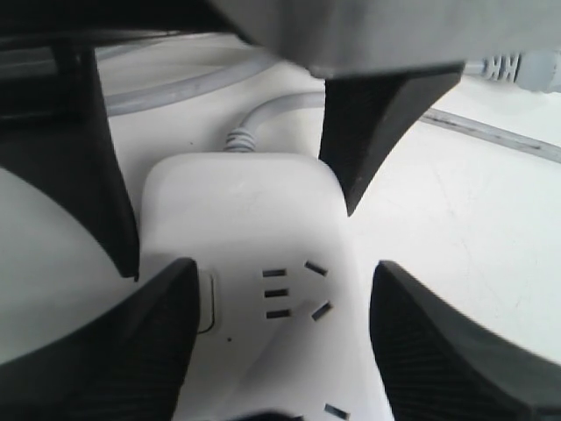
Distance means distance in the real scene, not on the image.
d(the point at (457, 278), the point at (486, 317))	0.7 inches
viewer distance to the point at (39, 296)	5.6 inches
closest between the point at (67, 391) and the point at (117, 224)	the point at (67, 391)
